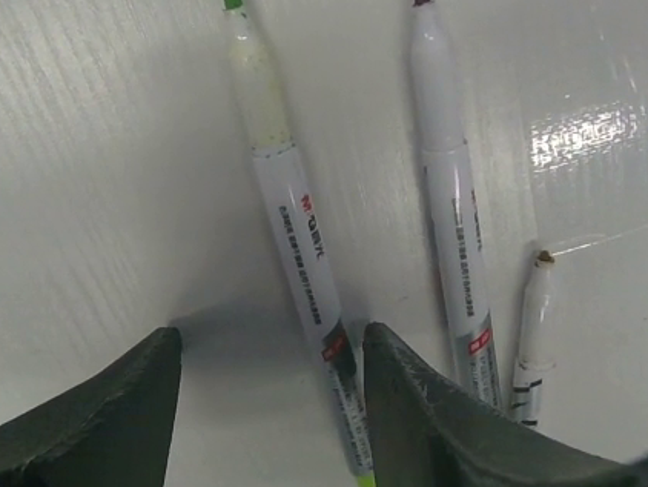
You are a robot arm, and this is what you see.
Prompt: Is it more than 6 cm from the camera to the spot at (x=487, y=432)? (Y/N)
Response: Y

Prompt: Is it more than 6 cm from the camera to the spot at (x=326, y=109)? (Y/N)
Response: Y

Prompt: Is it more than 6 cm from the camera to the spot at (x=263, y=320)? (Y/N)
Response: Y

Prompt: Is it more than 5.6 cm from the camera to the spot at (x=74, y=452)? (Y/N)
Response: Y

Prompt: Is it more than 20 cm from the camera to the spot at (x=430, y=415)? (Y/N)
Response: N

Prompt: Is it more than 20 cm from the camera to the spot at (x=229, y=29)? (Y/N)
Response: N

